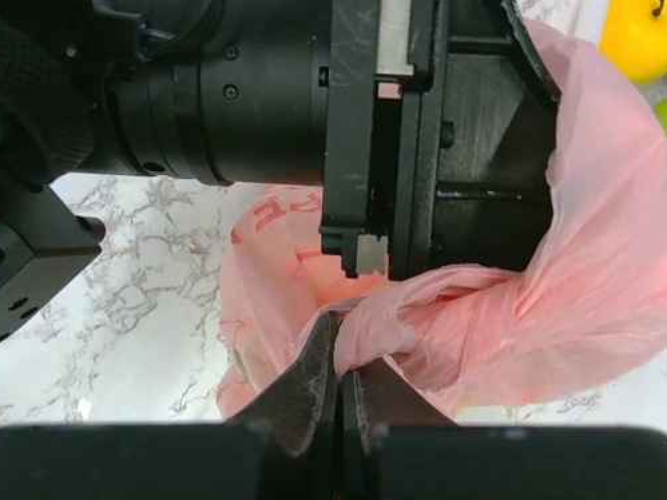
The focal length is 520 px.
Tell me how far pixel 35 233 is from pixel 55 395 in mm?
252

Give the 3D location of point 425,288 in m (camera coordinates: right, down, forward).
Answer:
(0.023, 0.010, 0.131)

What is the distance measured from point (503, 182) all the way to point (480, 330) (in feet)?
0.137

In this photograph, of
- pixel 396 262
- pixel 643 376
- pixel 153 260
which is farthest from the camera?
pixel 643 376

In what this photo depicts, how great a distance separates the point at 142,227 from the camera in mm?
379

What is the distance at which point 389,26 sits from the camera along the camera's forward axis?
116mm

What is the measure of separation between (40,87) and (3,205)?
4.9 centimetres

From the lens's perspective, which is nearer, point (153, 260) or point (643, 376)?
point (153, 260)

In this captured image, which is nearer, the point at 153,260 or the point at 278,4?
the point at 278,4

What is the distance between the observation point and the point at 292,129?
13.2 cm

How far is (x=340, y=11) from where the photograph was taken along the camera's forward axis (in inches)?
4.49

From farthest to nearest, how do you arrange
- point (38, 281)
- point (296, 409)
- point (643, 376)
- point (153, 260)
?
point (643, 376)
point (153, 260)
point (38, 281)
point (296, 409)

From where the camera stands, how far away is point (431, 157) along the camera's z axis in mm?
130

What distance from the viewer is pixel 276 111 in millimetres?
130

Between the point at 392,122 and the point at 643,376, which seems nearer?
the point at 392,122

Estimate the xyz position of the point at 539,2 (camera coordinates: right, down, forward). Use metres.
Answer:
(0.181, -0.217, 0.452)

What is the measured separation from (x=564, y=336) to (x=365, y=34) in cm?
9.1

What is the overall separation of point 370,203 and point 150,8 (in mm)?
73

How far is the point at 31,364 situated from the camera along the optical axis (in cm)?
35.5

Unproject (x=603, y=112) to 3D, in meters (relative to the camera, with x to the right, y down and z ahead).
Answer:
(0.073, -0.037, 0.139)

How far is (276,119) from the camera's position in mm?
132

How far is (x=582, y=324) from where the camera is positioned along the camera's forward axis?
0.135 meters

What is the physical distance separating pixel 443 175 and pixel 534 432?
4.48 inches
